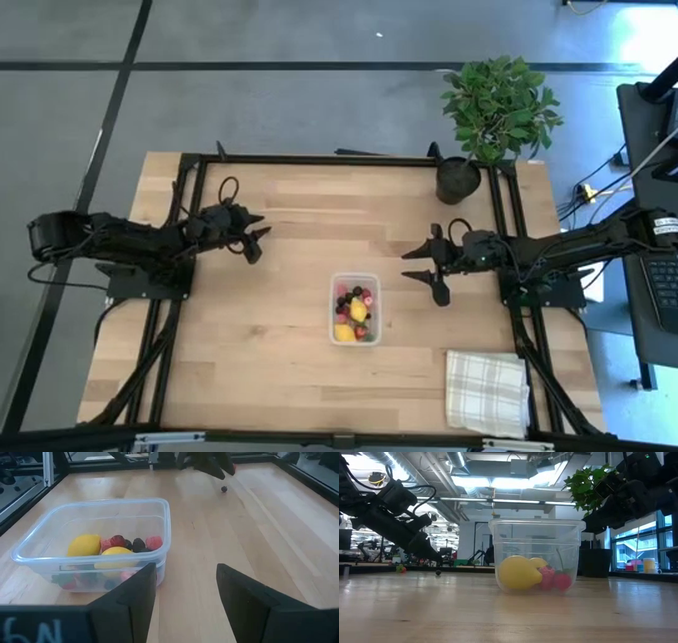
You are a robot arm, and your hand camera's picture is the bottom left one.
distance camera point (248, 495)
(Unit: m) Just the number.
=> 0.414
Give the depth of point (265, 553) relative to the camera. (Unit: m) Just the number.
=> 0.271
Measure how far the tupperware at (95, 539) and point (255, 521) are from each other. (Unit: m) Just the number.
=> 0.293
Give the 3D distance separating point (271, 507) and point (265, 553). (Unit: m) Just the number.
=> 0.154
Which of the tupperware at (95, 539) or point (271, 507) is the shorter distance from the camera?
=> tupperware at (95, 539)
Could you estimate how far point (124, 464) is from the camera? (Unit: m) Just the number.
=> 0.573
Please report the distance between the lens and point (250, 614). (Unit: m) Just the number.
=> 0.068
Can you tell how far point (196, 485) is from the camera? (Unit: m) Just the number.
=> 0.466
